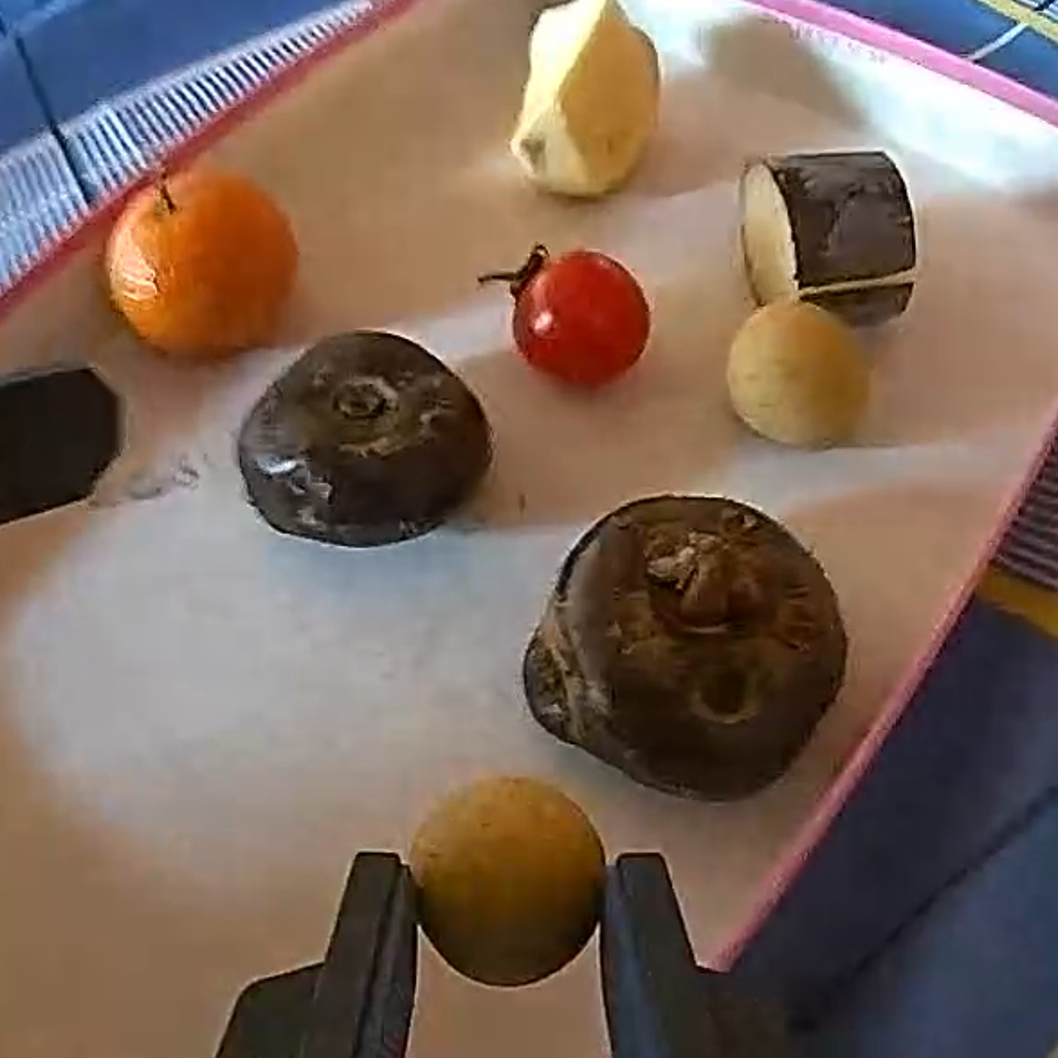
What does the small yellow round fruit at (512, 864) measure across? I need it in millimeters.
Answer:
20 mm
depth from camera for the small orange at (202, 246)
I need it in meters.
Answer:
0.206 m
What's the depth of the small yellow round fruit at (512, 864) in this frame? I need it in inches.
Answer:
4.4 in
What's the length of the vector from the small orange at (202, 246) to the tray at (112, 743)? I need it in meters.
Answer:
0.098 m
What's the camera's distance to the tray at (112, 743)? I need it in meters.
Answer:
0.188 m
